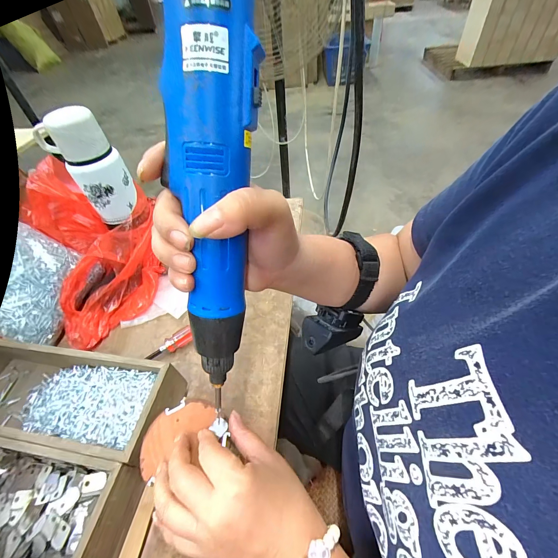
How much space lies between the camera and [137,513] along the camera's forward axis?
28.7 cm

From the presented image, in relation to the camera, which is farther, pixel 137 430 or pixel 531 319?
pixel 137 430

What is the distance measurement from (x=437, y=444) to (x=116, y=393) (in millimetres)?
330

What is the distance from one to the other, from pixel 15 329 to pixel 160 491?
349 millimetres

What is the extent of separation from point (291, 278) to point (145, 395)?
23.4 cm

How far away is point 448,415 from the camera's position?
0.14m

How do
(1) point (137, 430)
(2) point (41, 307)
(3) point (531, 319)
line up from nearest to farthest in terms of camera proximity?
(3) point (531, 319)
(1) point (137, 430)
(2) point (41, 307)

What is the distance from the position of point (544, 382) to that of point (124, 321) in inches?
19.12

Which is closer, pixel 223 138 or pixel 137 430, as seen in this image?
pixel 223 138

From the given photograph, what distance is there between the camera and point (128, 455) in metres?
0.27

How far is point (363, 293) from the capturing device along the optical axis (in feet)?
0.85

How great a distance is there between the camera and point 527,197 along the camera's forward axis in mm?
146

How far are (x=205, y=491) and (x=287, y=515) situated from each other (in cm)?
5.7

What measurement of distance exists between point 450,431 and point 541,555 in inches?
1.78

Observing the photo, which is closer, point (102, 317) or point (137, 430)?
point (137, 430)

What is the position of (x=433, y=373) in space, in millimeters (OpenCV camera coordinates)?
(83, 50, 154)

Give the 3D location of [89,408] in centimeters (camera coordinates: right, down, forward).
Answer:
(-21.6, 14.8, 32.8)

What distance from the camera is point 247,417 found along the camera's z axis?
14.00 inches

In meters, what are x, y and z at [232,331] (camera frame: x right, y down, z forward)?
(-0.031, 0.035, 0.190)

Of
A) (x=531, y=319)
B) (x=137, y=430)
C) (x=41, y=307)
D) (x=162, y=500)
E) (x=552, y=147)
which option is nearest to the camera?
(x=531, y=319)

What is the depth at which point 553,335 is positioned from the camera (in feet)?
0.37

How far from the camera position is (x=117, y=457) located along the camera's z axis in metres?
0.27

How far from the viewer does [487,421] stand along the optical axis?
12.6 cm
